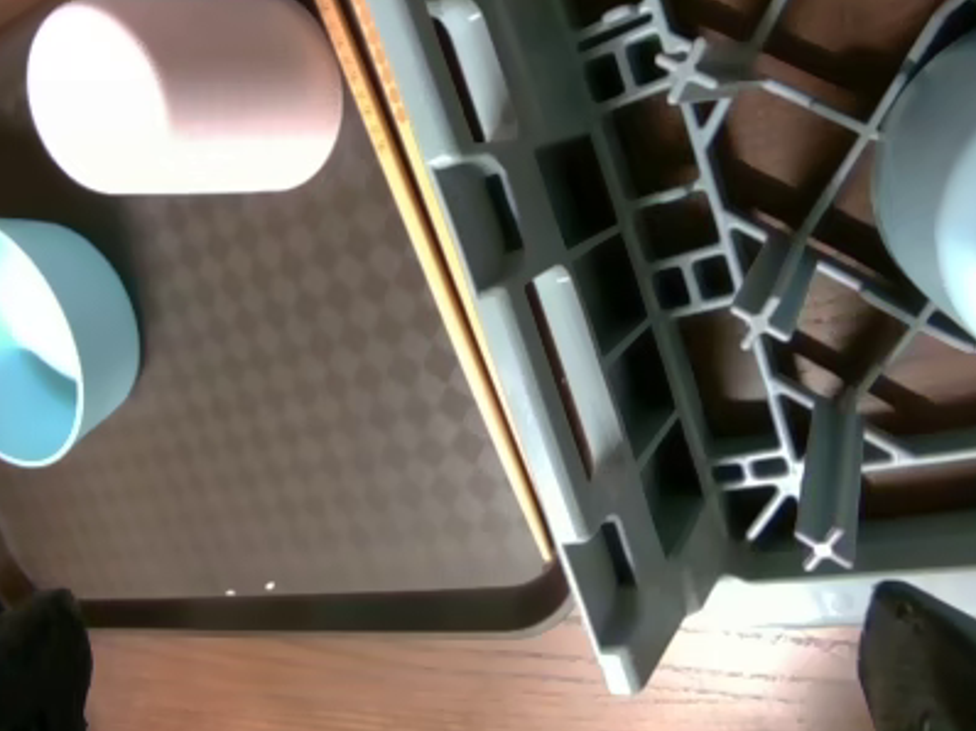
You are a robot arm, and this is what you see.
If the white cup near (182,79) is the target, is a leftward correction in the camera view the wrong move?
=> No.
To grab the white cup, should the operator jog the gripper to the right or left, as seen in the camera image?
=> Left.
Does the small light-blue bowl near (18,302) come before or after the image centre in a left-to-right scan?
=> Before.
